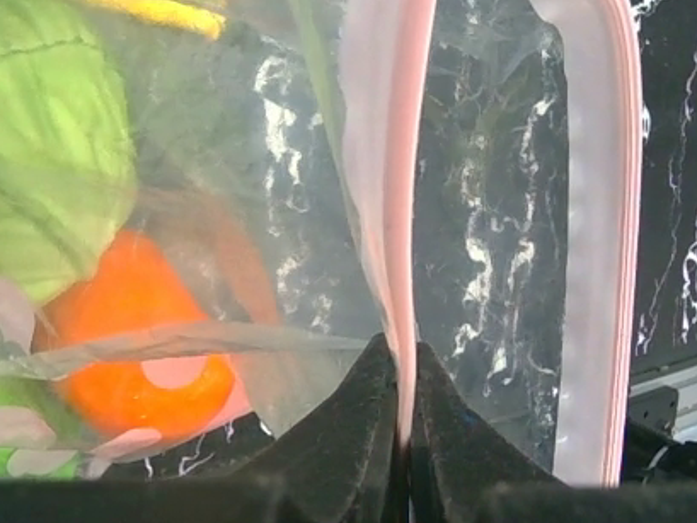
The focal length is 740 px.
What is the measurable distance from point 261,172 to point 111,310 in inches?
5.10

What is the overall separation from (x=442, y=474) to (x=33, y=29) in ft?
0.698

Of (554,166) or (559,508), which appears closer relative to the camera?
(559,508)

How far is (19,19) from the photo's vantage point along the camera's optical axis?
23.5 cm

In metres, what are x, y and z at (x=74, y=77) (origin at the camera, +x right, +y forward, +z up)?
(-0.086, 0.241, 0.058)

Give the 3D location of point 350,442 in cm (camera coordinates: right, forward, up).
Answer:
(0.0, 9.1, -2.2)

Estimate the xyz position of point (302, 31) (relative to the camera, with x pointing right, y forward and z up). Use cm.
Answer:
(-2.1, 36.0, 11.1)

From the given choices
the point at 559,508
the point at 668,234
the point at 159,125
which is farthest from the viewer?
the point at 668,234

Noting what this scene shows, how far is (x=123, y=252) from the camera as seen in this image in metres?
0.270

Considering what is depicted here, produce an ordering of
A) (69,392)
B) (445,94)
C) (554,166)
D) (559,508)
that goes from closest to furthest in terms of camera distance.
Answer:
(559,508)
(69,392)
(445,94)
(554,166)

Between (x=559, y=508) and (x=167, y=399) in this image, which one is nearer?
(x=559, y=508)

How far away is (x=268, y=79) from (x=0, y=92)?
0.494ft

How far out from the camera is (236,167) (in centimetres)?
36.2

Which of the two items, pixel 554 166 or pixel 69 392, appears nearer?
pixel 69 392

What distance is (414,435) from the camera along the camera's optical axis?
0.096 m

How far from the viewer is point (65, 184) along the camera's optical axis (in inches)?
9.56

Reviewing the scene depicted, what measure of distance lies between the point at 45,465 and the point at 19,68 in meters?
0.135

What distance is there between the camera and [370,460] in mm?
86

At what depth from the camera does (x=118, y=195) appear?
0.254m

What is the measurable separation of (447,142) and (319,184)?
107mm

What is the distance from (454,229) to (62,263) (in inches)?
10.83

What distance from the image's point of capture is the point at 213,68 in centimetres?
34.7

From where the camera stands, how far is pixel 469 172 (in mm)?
465
